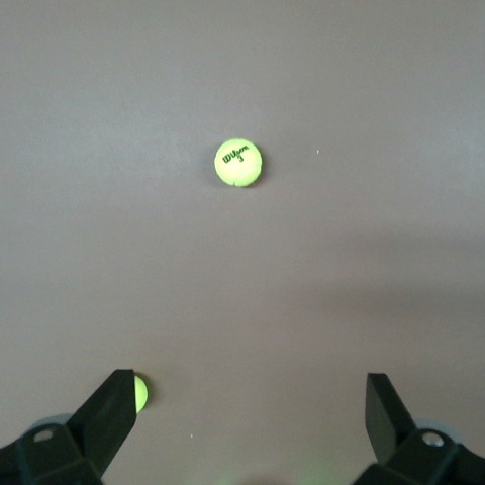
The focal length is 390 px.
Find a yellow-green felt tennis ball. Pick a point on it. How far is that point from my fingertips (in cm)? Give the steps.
Where the fingertips would meet: pixel (251, 394), depth ≈ 16.4 cm
Yellow-green felt tennis ball: pixel (237, 161), depth ≈ 55.4 cm
Forward = object depth - fingertip depth = 55.4 - 16.4 = 39.0 cm
Right of the fingertips ≈ -4.3 cm
Down from the fingertips ≈ -18.3 cm
Total distance = sqrt(forward^2 + right^2 + down^2) = sqrt(39.0^2 + (-4.3)^2 + (-18.3)^2) = 43.3 cm
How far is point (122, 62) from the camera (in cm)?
59.1
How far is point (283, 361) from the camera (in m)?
0.663
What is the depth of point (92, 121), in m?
0.605
